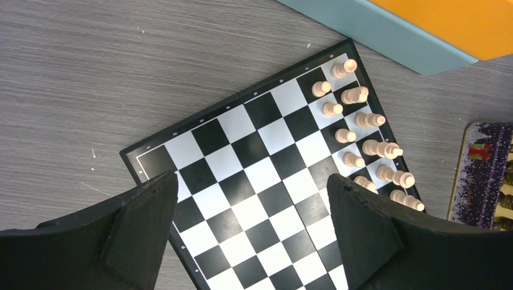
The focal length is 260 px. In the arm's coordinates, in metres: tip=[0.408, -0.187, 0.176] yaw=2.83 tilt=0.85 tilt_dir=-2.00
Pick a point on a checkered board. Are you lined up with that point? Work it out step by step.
Checkered board: pixel (253, 152)
Going straight down, the gripper lands at: (238, 159)
Offset right in the image ≈ 0.017 m
Offset up in the image ≈ 0.008 m
Image right, in the arm's axes = (cos(yaw), sin(yaw)) = (cos(2.83), sin(2.83)) = (-0.952, 0.307)
Image up, in the arm's axes = (-sin(yaw), cos(yaw)) = (-0.307, -0.952)
Move = offset right × image right + offset up × image up = 0.017 × (-0.952, 0.307) + 0.008 × (-0.307, -0.952) = (-0.019, -0.002) m
Goal = tip + move = (0.408, -0.187) + (-0.019, -0.002) = (0.389, -0.189) m
Distance to move = √((-0.019)² + (-0.002)²) = 0.019 m
Lined up (within 0.02 m)? 0.019 < 0.02, so yes
